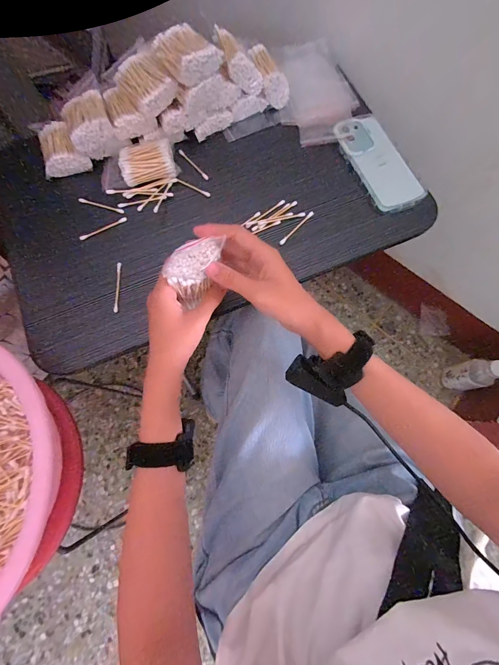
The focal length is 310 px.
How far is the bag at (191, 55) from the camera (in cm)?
39.2
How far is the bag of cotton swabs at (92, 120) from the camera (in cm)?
42.7
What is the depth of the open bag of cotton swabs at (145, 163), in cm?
44.6
